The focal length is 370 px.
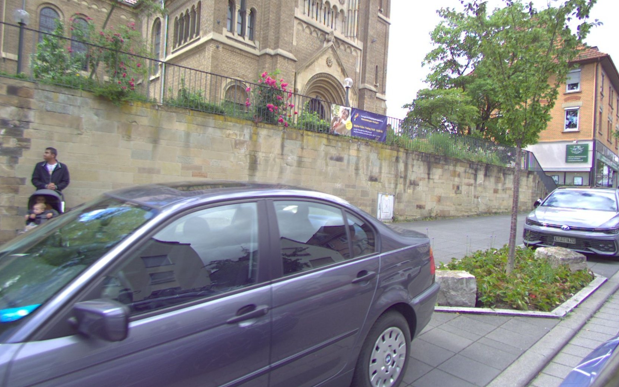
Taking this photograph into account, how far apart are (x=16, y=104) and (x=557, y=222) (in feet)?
35.9

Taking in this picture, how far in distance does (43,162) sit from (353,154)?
7.97m

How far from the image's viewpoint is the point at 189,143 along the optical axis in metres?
8.31

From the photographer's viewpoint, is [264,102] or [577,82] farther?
[577,82]

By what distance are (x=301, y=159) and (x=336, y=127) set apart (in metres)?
1.72

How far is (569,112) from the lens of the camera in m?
33.0

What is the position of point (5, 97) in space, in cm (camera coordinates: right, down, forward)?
(-537, -163, 622)

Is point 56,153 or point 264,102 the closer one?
point 56,153

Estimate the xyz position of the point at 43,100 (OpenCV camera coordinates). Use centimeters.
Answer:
(-492, -165, 657)

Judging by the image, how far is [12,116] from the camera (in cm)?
629

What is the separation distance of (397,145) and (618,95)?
3750 centimetres

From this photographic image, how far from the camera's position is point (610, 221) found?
7.88m

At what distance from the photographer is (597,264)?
7473 millimetres

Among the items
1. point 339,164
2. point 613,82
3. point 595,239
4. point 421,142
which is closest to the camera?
point 595,239

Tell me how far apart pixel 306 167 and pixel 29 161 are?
634cm

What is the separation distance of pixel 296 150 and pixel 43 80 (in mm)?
5862

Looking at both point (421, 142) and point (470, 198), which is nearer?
point (421, 142)

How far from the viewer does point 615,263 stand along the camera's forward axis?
7519mm

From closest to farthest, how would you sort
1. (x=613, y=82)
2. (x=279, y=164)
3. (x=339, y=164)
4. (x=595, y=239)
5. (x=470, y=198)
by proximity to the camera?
(x=595, y=239) → (x=279, y=164) → (x=339, y=164) → (x=470, y=198) → (x=613, y=82)

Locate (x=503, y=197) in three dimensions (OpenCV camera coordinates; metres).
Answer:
(8.53, 0.15, 17.08)

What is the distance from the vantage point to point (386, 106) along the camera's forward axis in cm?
2505

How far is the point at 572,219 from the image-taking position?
8220 millimetres

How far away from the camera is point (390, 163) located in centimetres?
1247
